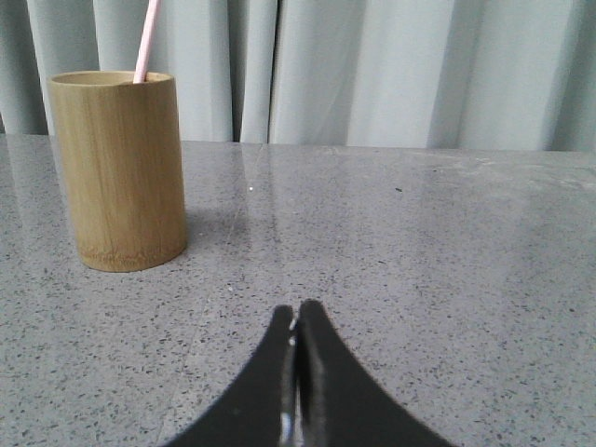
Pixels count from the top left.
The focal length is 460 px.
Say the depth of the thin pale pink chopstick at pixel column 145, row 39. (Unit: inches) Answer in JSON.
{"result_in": 13.4}
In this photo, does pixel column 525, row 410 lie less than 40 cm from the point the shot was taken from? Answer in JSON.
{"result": true}
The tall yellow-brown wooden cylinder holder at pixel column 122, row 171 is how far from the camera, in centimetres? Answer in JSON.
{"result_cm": 29.2}
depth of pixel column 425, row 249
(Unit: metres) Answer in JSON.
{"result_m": 0.369}
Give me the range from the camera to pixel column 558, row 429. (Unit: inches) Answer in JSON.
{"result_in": 8.2}
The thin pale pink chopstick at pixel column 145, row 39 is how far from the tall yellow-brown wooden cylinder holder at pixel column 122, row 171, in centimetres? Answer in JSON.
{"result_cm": 11.3}
